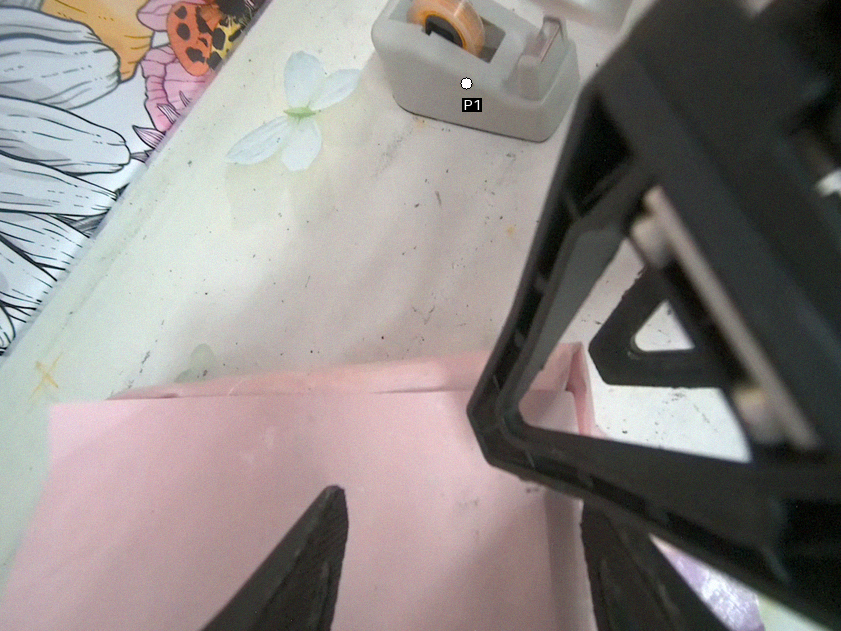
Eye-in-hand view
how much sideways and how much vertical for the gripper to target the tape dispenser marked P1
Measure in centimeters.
Right 0.3 centimeters, up 8.4 centimeters

